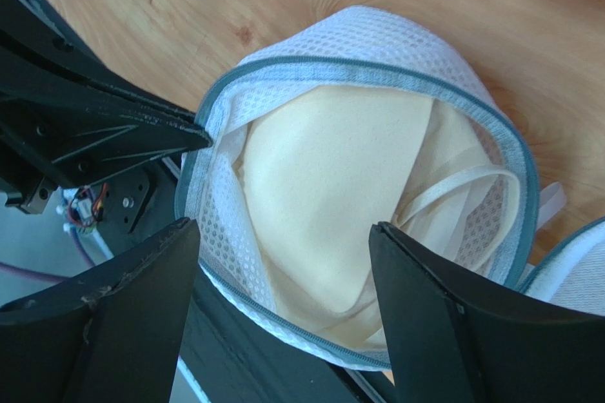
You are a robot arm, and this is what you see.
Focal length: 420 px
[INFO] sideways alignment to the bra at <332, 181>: right: 0.9 inches
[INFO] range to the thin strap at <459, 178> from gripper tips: 3.1 inches
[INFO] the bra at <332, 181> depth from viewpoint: 7.4 inches
